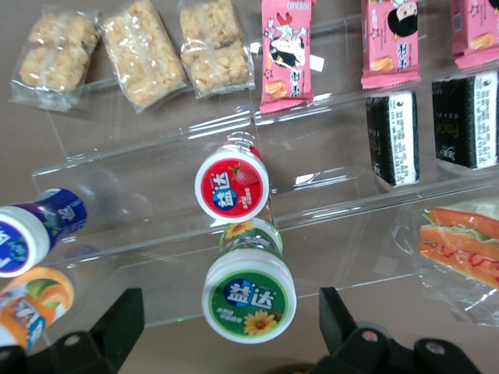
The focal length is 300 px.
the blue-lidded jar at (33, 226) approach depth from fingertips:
0.081 meters
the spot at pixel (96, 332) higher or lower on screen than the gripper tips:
Lower
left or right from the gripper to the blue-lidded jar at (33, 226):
Left
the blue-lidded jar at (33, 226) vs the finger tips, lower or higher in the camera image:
Higher
